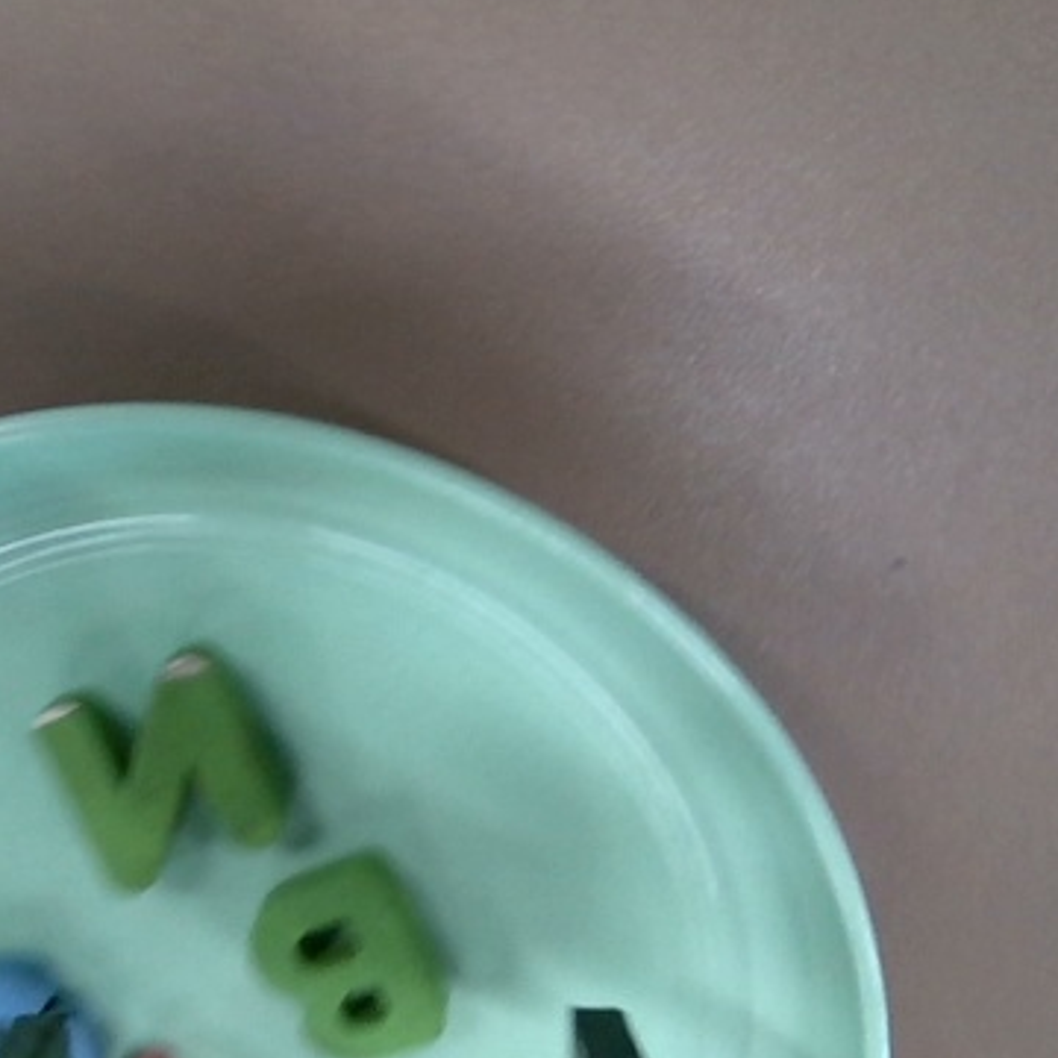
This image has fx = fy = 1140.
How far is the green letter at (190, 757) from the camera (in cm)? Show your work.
Actual size ≈ 3.0 cm
Opposite edges: (80, 813), (258, 724)
Apparent size = √((258 - 80)² + (813 - 724)²) = 199 px
Depth = focal length × actual size / apparent size = 1140 × 3.0 / 199 = 17.2 cm
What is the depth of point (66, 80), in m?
0.154
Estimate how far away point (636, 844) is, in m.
0.170
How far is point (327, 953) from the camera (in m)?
0.175
